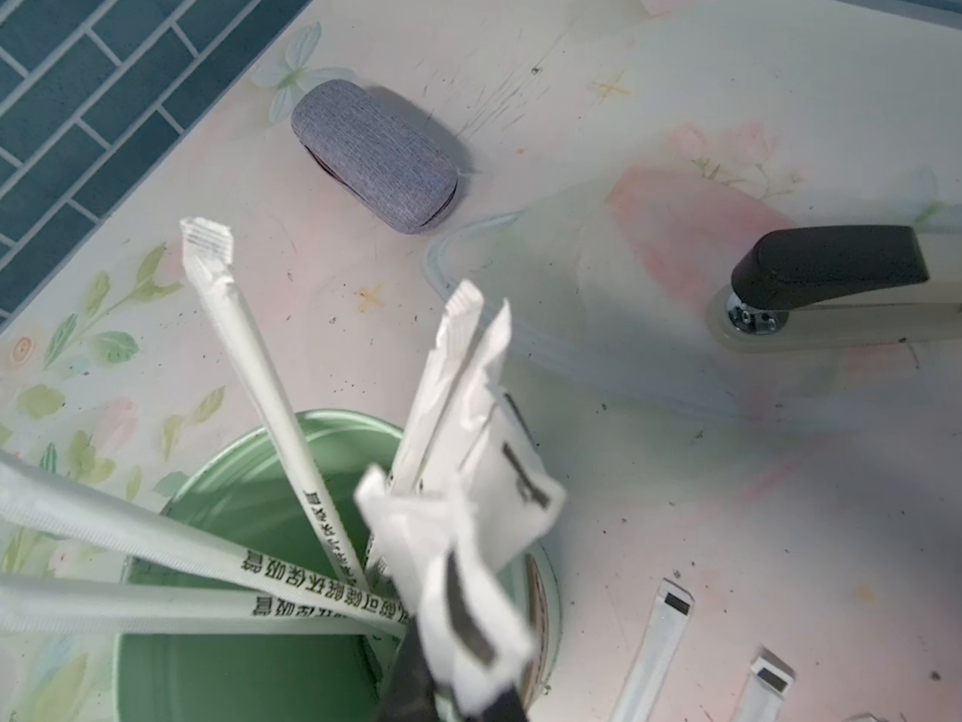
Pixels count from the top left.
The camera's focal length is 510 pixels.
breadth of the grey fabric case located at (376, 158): 2 inches
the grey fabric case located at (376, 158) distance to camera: 14 inches
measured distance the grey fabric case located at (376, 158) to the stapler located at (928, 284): 12 inches
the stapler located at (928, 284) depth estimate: 8 inches
